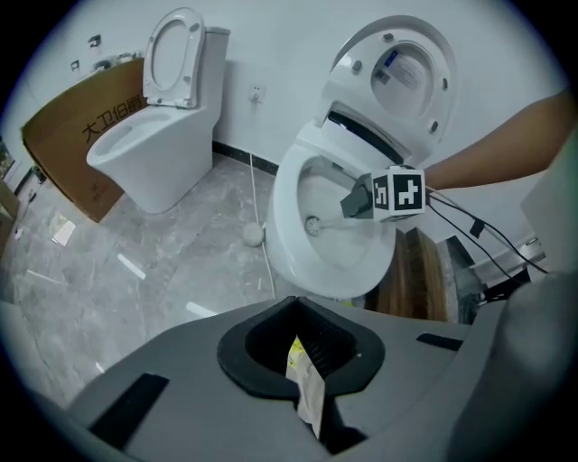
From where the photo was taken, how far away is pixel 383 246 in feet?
1.041

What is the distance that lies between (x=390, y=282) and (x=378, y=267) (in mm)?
555

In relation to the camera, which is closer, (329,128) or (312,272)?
(312,272)

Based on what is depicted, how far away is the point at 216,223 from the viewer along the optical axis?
1.988 feet

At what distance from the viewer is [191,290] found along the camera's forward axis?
44.8cm

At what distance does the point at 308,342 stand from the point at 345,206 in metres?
0.330

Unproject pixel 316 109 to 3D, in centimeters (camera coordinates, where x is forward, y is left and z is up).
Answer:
(48.6, -10.7, 53.9)

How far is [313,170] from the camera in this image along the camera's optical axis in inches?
18.95

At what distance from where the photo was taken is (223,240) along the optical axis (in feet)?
1.914

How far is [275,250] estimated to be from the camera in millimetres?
264

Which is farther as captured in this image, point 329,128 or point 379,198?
point 329,128

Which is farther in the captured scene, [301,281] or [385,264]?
[385,264]

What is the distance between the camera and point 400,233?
35.28 inches

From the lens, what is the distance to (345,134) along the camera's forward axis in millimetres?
358

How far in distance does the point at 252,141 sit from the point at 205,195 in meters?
0.407

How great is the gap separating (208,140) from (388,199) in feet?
2.584

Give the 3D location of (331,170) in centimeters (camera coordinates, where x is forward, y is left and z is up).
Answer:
(47.0, -14.5, 22.0)
